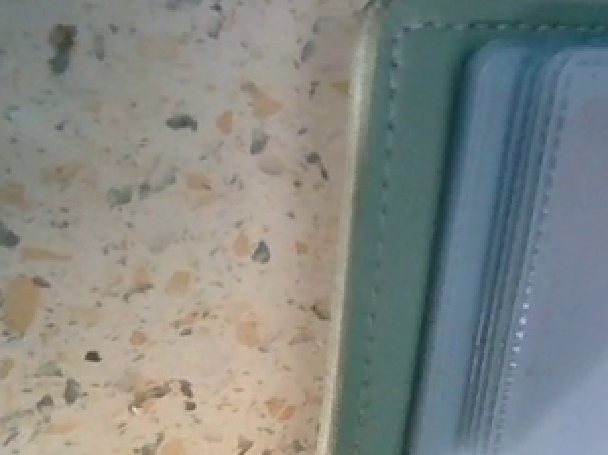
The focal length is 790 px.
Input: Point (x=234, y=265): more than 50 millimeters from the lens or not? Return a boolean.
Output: true
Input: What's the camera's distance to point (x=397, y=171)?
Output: 8.0 centimeters
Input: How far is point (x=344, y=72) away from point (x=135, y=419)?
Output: 4.4 centimeters
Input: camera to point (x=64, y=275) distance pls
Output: 7.8 centimeters
